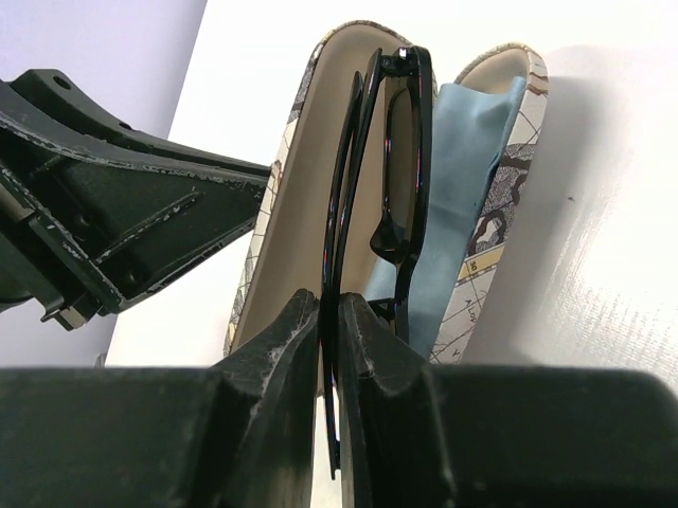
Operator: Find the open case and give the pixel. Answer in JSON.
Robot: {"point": [298, 212]}
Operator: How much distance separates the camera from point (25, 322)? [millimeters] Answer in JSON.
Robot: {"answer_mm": 675}
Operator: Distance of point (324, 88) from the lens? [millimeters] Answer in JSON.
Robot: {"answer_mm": 145}
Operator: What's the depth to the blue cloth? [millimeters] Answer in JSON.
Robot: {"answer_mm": 140}
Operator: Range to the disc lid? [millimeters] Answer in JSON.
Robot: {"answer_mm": null}
